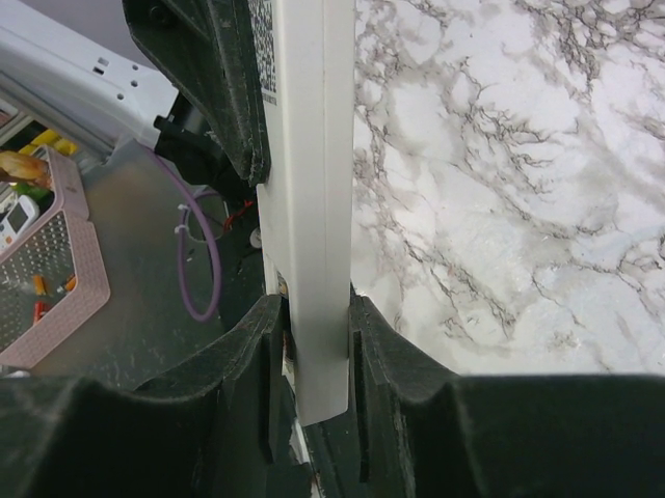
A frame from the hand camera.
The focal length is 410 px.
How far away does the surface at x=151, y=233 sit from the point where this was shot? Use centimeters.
57.3 centimeters from the camera.
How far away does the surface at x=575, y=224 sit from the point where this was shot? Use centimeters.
34.0 centimeters from the camera.
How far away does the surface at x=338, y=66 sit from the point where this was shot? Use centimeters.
9.4 centimeters from the camera.
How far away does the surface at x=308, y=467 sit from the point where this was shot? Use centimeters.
35.5 centimeters from the camera.
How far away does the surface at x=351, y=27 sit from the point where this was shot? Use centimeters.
9.2 centimeters from the camera.
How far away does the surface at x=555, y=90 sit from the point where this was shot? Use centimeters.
39.5 centimeters from the camera.
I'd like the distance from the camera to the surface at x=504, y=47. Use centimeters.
It's about 44.1 centimeters away.
